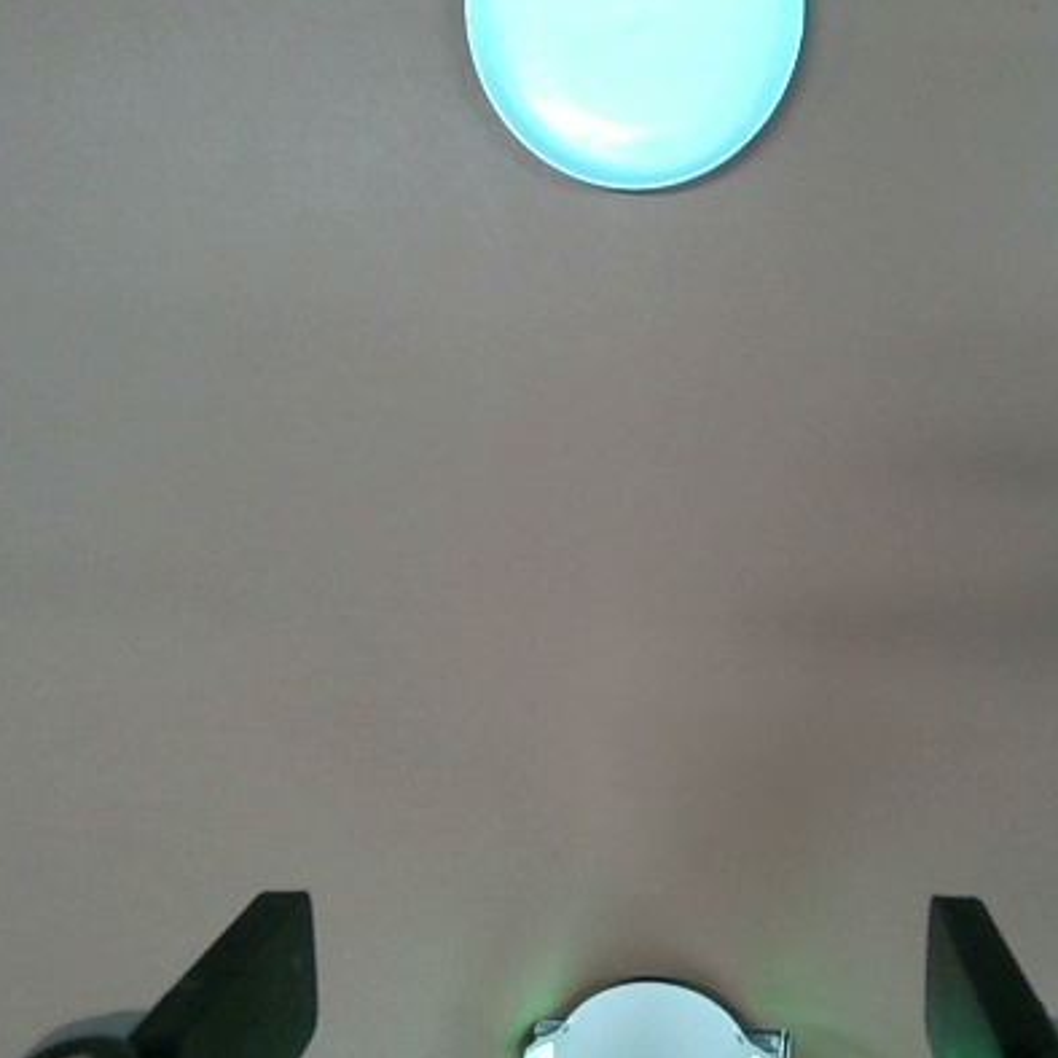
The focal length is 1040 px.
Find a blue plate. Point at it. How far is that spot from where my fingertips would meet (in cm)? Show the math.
Where the fingertips would meet: at (619, 955), depth ~ 16.4 cm
Blue plate: at (632, 28), depth ~ 57.5 cm
Forward = object depth - fingertip depth = 57.5 - 16.4 = 41.1 cm
Right of the fingertips ~ -1.9 cm
Down from the fingertips ~ -35.9 cm
Total distance = sqrt(forward**2 + right**2 + down**2) = sqrt(41.1**2 + (-1.9)**2 + (-35.9)**2) = 54.6 cm
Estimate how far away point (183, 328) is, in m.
0.635
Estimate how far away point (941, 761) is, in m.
0.696
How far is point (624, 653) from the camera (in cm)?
68.3
